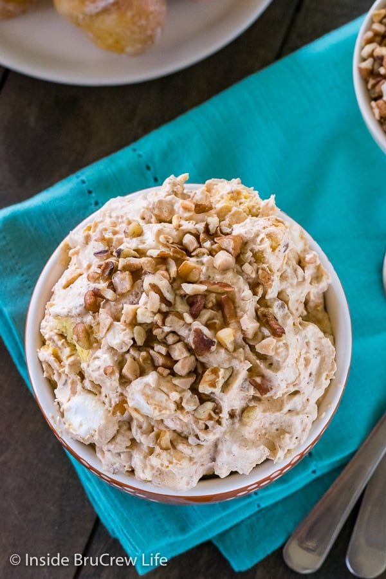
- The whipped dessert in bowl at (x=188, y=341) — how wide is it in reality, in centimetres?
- roughly 14.0 cm
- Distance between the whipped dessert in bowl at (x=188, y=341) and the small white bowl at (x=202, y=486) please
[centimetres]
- My estimate is 7.2 cm.
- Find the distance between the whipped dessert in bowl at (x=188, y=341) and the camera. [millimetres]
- Looks like 415 mm.
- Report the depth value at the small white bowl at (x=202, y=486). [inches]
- 17.3 in or so.
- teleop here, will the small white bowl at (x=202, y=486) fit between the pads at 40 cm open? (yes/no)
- yes
